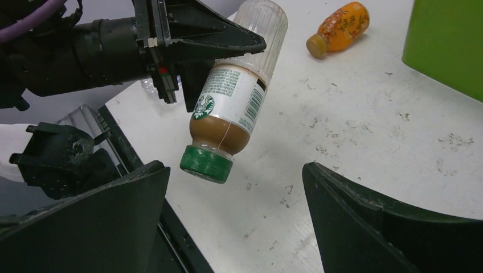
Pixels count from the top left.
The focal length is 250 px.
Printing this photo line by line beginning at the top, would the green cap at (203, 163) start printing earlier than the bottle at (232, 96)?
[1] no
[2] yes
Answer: 1
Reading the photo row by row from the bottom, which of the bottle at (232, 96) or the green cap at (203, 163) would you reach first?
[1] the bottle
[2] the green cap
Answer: 2
